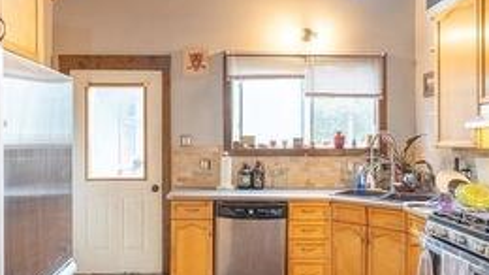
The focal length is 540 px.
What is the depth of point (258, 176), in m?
4.840
